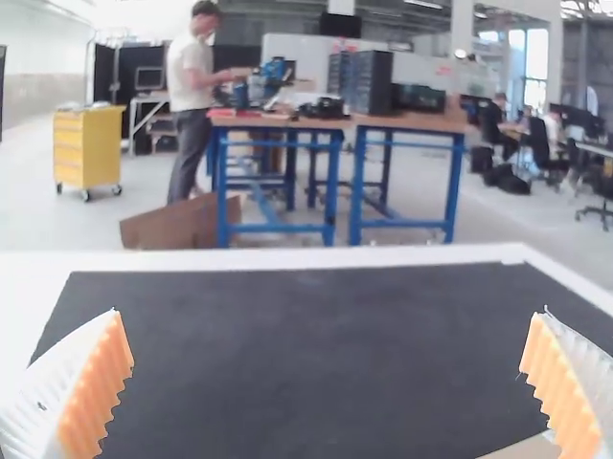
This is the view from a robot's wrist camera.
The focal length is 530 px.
How far does pixel [334, 122] lie from the point of view of this shot? Use m.
2.97 meters
camera to pixel [418, 215] distance pls
Use m.
4.28 meters
How far away does pixel [459, 423] sit from the point where this was shot? Use m.
0.56 meters
